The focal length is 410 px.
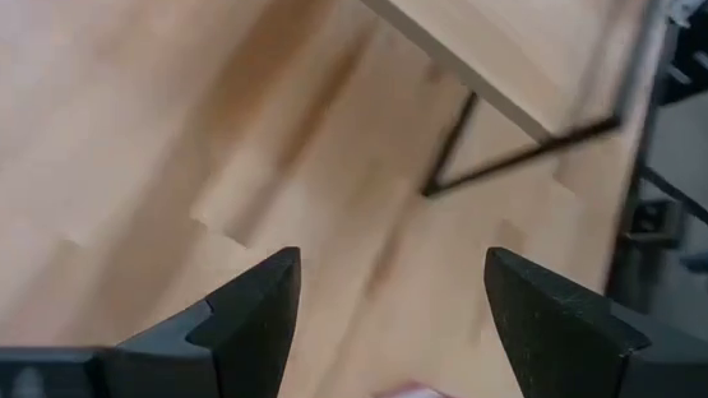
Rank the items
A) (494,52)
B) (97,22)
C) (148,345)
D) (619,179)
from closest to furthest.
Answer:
1. (148,345)
2. (494,52)
3. (97,22)
4. (619,179)

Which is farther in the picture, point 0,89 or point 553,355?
point 0,89

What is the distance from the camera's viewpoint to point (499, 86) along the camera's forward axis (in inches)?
8.67

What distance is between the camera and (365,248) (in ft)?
1.104

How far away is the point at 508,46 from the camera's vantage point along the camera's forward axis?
22.8cm

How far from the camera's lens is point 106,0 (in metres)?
0.299

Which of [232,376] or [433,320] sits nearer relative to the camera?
[232,376]

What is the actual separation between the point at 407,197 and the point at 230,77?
17.5cm

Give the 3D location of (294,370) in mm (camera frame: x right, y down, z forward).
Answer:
(-43, 123, 298)

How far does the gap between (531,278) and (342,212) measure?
0.254 meters

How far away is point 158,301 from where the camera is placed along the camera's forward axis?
0.900 feet

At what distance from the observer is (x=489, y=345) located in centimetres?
36.5

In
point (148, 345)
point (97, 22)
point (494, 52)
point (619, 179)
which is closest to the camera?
point (148, 345)

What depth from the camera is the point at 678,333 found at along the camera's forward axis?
0.064 metres

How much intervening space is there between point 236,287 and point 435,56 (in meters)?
0.181

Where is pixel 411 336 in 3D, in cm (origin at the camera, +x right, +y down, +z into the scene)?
(4.7, 11.2, 33.8)

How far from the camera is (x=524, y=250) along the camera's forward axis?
40.0 cm

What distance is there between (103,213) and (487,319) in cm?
31.6

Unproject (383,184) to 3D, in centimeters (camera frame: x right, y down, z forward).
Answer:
(2.5, -1.3, 35.3)

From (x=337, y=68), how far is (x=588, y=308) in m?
0.320

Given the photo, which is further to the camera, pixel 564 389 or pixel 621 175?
pixel 621 175

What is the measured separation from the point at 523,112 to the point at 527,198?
0.680ft

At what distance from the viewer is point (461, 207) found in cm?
37.9
